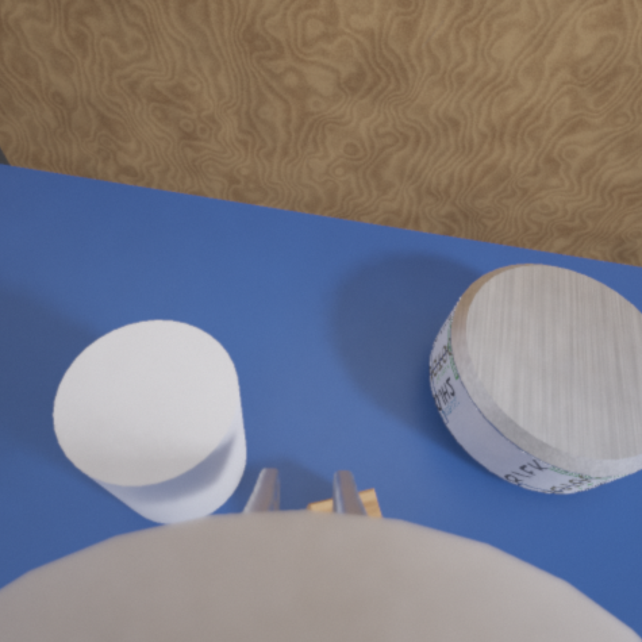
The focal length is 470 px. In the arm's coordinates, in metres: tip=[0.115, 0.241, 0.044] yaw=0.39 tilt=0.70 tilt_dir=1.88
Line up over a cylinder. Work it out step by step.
Cylinder: at (156, 419)
Spot straight below the gripper: (293, 535)
Gap right in the picture ≈ -0.038 m
Gap up in the picture ≈ 0.019 m
Picture right, in the arm's axes = (cos(yaw), sin(yaw)) = (cos(0.39), sin(0.39)) = (0.925, 0.380)
Picture up, in the arm's axes = (-sin(yaw), cos(yaw)) = (-0.380, 0.925)
Move = gap right × picture right + gap up × picture up = -0.038 × (0.925, 0.380) + 0.019 × (-0.380, 0.925) = (-0.042, 0.003) m
Goal = tip + move = (0.115, 0.241) + (-0.042, 0.003) = (0.073, 0.244) m
Distance to move = √((-0.042)² + 0.003²) = 0.042 m
Lined up to begin with (within 0.02 m)? 0.042 ≥ 0.02, so no
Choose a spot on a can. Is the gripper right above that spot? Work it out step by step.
Can: at (554, 380)
Spot straight below the gripper: (293, 535)
Gap right in the picture ≈ 0.085 m
Gap up in the picture ≈ 0.047 m
Picture right, in the arm's axes = (cos(yaw), sin(yaw)) = (cos(0.39), sin(0.39)) = (0.925, 0.380)
Picture up, in the arm's axes = (-sin(yaw), cos(yaw)) = (-0.380, 0.925)
Move = gap right × picture right + gap up × picture up = 0.085 × (0.925, 0.380) + 0.047 × (-0.380, 0.925) = (0.061, 0.076) m
Goal = tip + move = (0.115, 0.241) + (0.061, 0.076) = (0.176, 0.317) m
Distance to move = √(0.061² + 0.076²) = 0.097 m
Lined up (within 0.02 m)? 0.097 ≥ 0.02, so no
